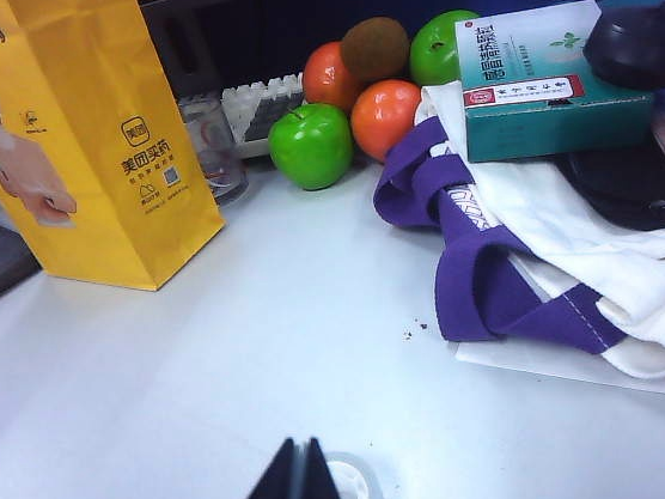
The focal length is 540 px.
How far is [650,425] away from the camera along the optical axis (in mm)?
241

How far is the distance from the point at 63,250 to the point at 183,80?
32.0 cm

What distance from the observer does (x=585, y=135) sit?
1.074 feet

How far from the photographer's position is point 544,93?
0.330 m

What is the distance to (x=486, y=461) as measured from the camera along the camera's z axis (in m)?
0.249

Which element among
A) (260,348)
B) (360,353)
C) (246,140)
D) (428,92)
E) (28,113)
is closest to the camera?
(360,353)

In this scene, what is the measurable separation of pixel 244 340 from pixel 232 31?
0.469 metres

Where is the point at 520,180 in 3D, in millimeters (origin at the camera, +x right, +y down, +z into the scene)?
(120, -44, 342)

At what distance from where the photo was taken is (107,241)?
0.434 m

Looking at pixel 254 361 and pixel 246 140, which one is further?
pixel 246 140

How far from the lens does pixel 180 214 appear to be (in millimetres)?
460

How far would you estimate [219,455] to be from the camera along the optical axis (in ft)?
0.964

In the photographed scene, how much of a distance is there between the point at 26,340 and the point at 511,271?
14.72 inches

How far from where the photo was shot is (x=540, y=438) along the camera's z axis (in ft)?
0.821

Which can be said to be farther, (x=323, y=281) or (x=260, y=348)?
(x=323, y=281)

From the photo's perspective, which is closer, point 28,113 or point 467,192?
point 467,192

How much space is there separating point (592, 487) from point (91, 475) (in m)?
0.255

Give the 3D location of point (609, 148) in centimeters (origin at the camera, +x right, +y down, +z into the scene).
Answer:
(17.1, -6.2, 33.1)

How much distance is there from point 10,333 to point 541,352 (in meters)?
0.410

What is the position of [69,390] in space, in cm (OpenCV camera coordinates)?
(-17.5, 9.4, 37.4)

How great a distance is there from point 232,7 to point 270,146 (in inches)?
10.33

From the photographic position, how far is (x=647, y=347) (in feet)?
0.800

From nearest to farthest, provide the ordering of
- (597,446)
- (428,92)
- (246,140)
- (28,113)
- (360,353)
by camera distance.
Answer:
(597,446) → (360,353) → (28,113) → (428,92) → (246,140)
